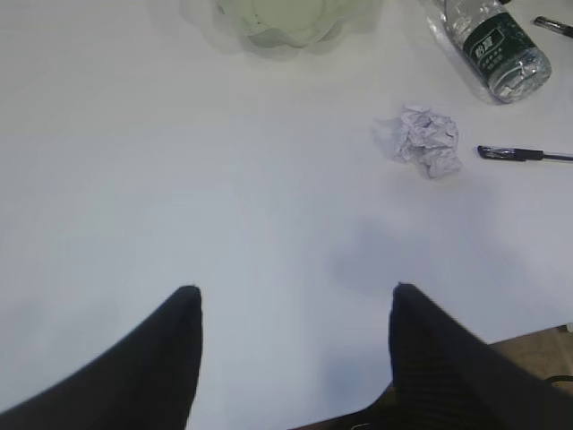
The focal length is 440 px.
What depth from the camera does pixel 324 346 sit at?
395 millimetres

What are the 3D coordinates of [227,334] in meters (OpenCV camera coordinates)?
(-0.054, 0.121, 0.397)

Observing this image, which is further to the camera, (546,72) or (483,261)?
(546,72)

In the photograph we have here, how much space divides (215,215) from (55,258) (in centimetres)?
15.4

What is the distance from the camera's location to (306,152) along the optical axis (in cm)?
47.5

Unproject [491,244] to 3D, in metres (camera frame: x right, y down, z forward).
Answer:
(0.202, 0.044, 0.439)

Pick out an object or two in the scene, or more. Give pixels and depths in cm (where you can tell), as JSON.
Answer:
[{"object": "water bottle", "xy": [494, 46]}, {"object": "waste paper", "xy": [427, 142], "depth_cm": 44.9}]

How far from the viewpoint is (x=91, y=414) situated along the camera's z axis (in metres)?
0.07

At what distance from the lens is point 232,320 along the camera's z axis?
1.319ft

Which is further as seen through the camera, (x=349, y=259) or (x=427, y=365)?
(x=349, y=259)

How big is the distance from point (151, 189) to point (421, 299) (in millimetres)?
389

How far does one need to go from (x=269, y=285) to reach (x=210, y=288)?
5.5cm

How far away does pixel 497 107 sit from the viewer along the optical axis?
1.664ft

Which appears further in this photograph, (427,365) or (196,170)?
(196,170)

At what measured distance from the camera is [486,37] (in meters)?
0.48

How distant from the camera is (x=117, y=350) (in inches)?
3.38

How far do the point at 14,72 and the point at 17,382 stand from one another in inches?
13.30

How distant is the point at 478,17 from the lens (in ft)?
1.63
